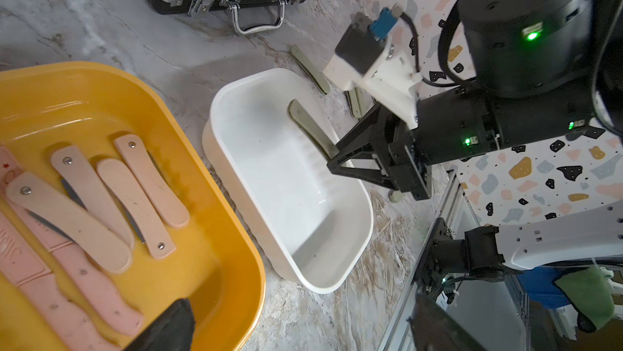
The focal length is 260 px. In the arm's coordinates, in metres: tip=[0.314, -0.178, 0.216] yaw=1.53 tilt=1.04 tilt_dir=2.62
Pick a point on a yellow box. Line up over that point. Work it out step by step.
Yellow box: at (242, 243)
Where the gripper would land: (172, 293)
Gap right in the image ≈ 0.040 m
Gap up in the image ≈ 0.040 m
Image right, in the arm's axes = (cos(yaw), sin(yaw)) = (cos(1.53), sin(1.53)) = (0.041, 0.999)
Image up, in the arm's axes = (-sin(yaw), cos(yaw)) = (-0.999, 0.041)
Move = gap right × image right + gap up × image up = 0.040 × (0.041, 0.999) + 0.040 × (-0.999, 0.041) = (-0.038, 0.042) m
Target = tip + move = (0.314, -0.178) + (-0.038, 0.042) = (0.276, -0.136) m
Length of the move = √((-0.038)² + 0.042²) = 0.057 m
Lined up already (within 0.02 m)? 0.057 ≥ 0.02, so no
